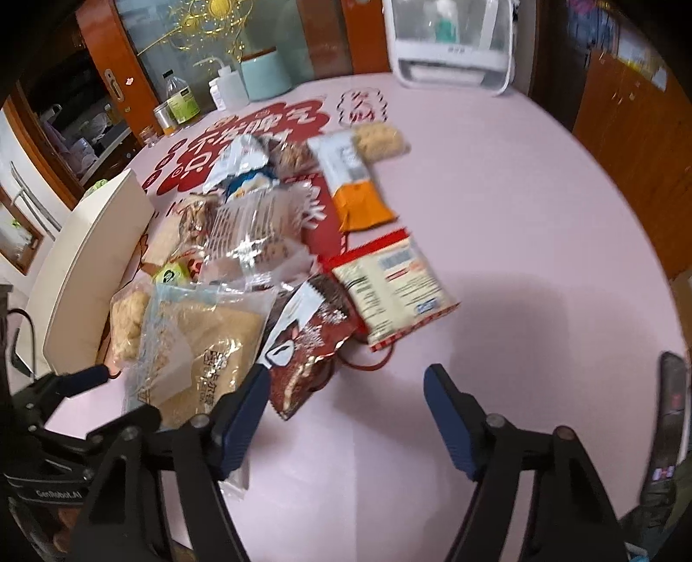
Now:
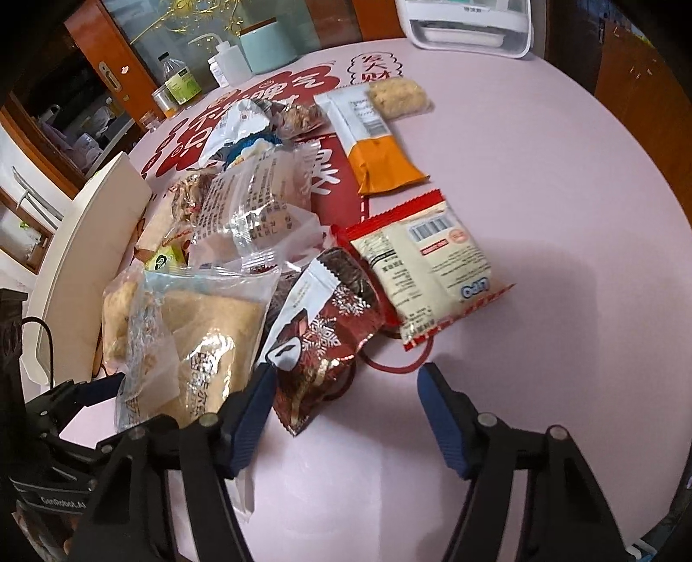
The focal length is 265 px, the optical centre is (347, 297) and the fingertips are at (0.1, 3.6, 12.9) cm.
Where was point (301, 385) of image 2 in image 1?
[293, 376]
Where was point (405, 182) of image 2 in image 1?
[379, 221]
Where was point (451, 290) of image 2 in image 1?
[408, 308]
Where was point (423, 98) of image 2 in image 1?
[401, 143]
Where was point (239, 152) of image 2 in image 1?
[240, 184]
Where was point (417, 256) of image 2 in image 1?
[383, 281]
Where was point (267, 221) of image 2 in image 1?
[269, 250]
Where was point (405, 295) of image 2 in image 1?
[373, 311]
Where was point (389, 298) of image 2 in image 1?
[360, 314]
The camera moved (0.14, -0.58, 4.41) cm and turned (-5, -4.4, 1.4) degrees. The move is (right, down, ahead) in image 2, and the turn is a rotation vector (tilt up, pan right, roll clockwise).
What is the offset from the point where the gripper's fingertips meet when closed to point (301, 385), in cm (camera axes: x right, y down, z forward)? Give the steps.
In image 1: (293, 376)
Lens distortion: small
Without the rotation = (293, 376) rotated by (5, 4.4, -1.4) degrees = (316, 352)
Parallax in y = 352 − 385 = -33 px
Pixels from centre = 352 − 297 = 55 px
Depth = (focal length × move down − pixels from centre × move ahead) / parallax = (265 × (-0.58) − 55 × 4.41) / (-33) = (-153.7 − 242.55) / (-33) = -396.25 / (-33) = 12.0 cm
Right of the camera ≈ -2.2 cm
Down from the camera ≈ 4.2 cm
From the fingertips = (right, down, depth) − fingertips = (-2.2, 4.2, 12.0) − (0.1, 3.6, 12.9) = (-2.3, 0.6, -0.9) cm
Would the fingertips close on that exact spot? maybe
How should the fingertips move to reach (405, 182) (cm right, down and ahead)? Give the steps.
In image 1: (379, 221)
Lens distortion: too large to triangulate
Depth by eye ≈ 17.0 cm
Right of the camera ≈ 4.1 cm
Down from the camera ≈ -8.1 cm
From the fingertips = (right, down, depth) − fingertips = (4.1, -8.1, 17.0) − (0.1, 3.6, 12.9) = (4.0, -11.7, 4.1) cm
Would the fingertips close on that exact spot? no
